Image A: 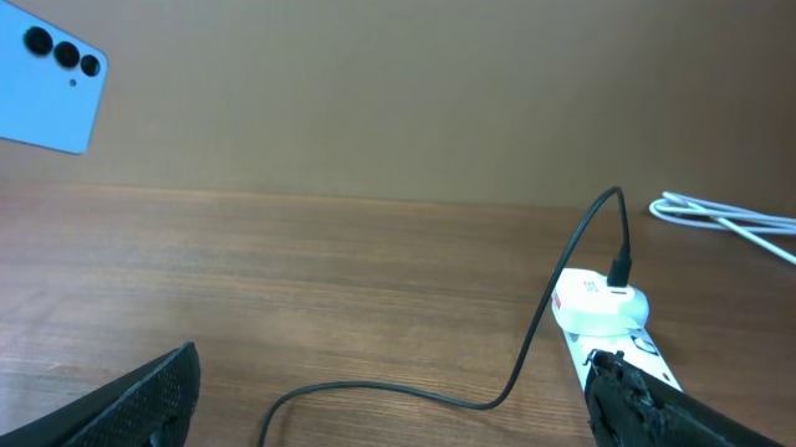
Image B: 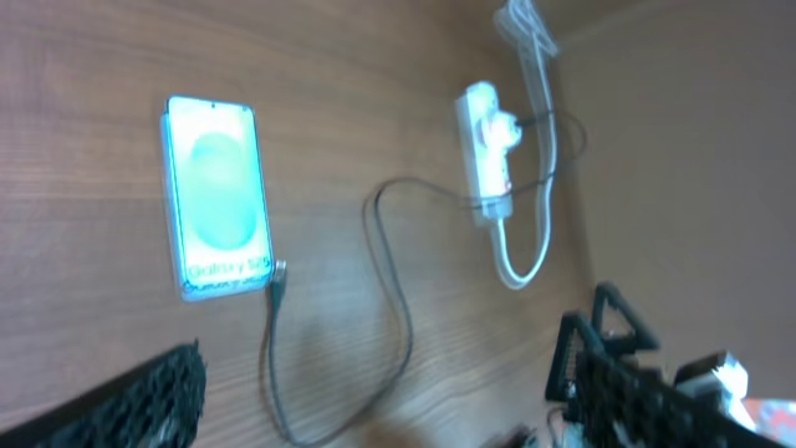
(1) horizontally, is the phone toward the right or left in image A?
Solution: Left
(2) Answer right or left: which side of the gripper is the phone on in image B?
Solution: Left
